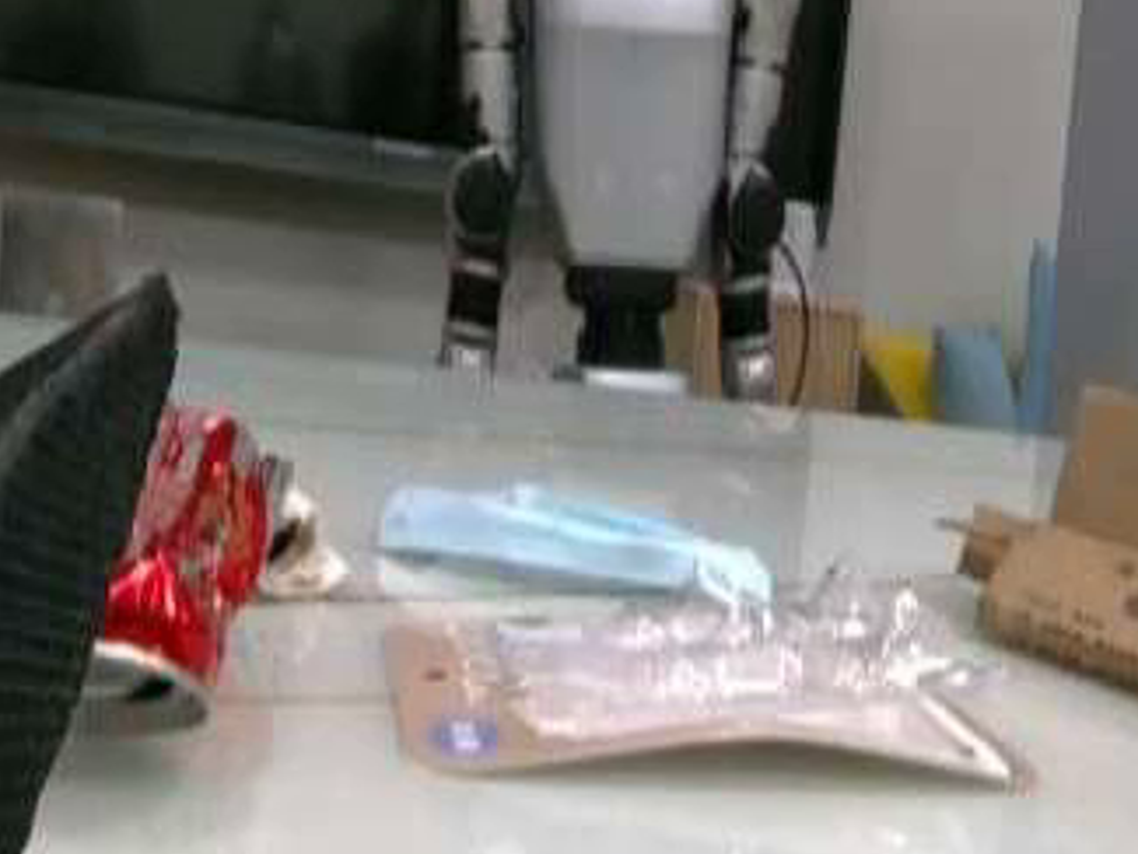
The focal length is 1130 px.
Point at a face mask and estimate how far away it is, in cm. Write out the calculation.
Pixel: (572, 544)
Edge pixels: (387, 510), (768, 569)
Size in pixels = √((768 - 387)² + (569 - 510)²) = 386 px
Actual size ≈ 16.8 cm
Depth = focal length · actual size / size in pixels = 1130 · 16.8 / 386 = 49.2 cm
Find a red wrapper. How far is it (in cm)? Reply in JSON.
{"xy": [176, 558], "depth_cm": 28.0}
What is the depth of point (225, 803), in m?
0.274
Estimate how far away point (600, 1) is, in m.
1.120
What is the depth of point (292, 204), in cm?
255.5
